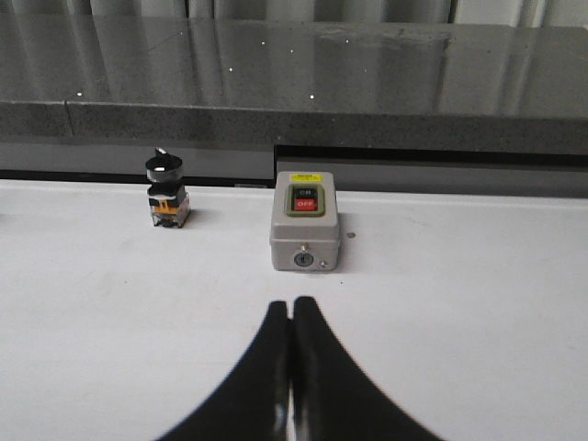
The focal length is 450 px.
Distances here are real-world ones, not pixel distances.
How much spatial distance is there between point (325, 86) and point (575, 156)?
284 mm

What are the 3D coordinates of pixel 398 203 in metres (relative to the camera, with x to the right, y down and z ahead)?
(0.118, -0.007, 0.497)

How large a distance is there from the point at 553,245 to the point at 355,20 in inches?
30.72

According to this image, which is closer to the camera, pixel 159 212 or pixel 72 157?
pixel 159 212

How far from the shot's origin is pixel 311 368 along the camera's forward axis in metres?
0.080

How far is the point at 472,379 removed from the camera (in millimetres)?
299

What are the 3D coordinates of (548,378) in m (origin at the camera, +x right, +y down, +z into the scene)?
(0.169, 0.111, 0.299)

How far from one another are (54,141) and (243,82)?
0.228 m

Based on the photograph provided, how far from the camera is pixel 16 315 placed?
34.8cm

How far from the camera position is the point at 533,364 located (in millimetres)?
310

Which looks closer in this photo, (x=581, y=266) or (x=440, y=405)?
(x=440, y=405)

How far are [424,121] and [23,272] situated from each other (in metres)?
0.398

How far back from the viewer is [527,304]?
360 millimetres

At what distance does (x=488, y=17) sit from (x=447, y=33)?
197 millimetres

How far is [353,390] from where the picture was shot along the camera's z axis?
0.073 metres

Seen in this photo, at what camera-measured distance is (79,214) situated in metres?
0.474

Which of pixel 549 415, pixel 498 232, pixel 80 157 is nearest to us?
pixel 549 415

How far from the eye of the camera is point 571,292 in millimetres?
372

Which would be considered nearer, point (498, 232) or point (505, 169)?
point (498, 232)

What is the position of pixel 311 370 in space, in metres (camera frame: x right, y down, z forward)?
(0.004, 0.028, 0.080)

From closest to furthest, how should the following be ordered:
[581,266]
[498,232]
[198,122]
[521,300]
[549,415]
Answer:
[549,415], [521,300], [581,266], [498,232], [198,122]

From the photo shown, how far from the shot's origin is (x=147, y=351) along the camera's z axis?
32.0cm

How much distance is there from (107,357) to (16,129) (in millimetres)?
317
